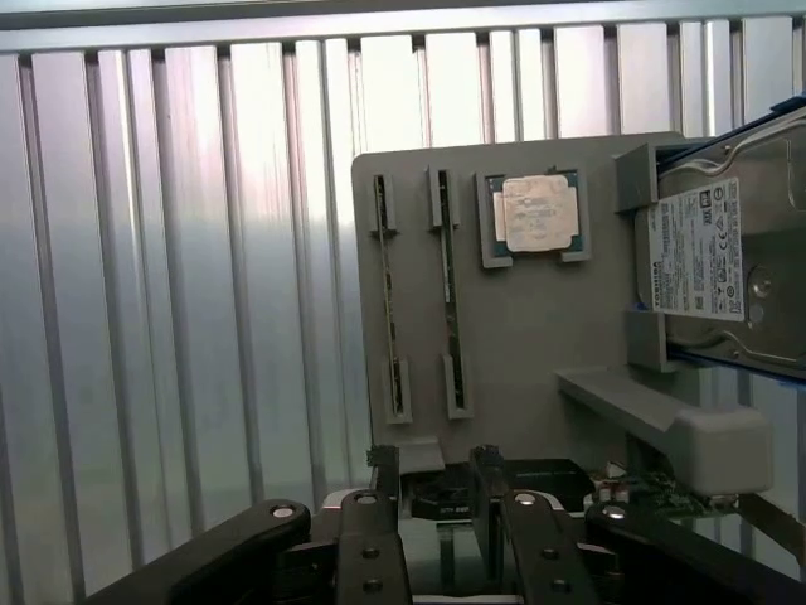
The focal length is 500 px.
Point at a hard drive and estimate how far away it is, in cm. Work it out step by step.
Location: (720, 245)
Edges: (720, 139), (720, 361)
Size in pixels = 361 − 139 = 222 px
True size ≈ 10.3 cm
Depth = focal length × true size ÷ size in pixels = 500 × 10.3 ÷ 222 = 23.2 cm
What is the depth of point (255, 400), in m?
0.311
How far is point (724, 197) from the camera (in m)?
0.216
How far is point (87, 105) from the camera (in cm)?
30.2
